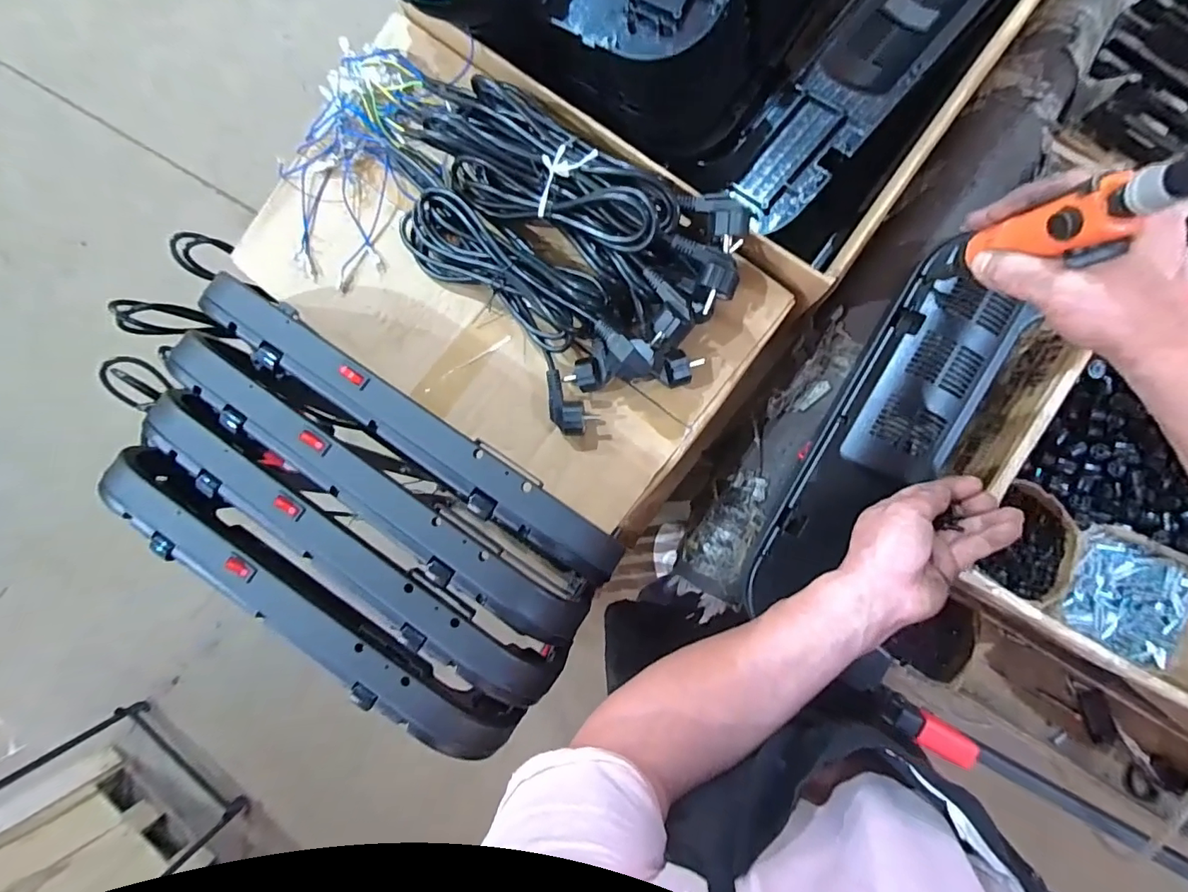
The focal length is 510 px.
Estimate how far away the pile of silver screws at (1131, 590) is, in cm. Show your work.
Opposite edges: (1071, 574), (1187, 626)
Physical size ≈ 16.0 cm
Size in pixels = √((1187 − 1071)² + (626 − 574)²) = 127 px
Depth = focal length × physical size ÷ size in pixels = 510 × 16.0 ÷ 127 = 64.3 cm
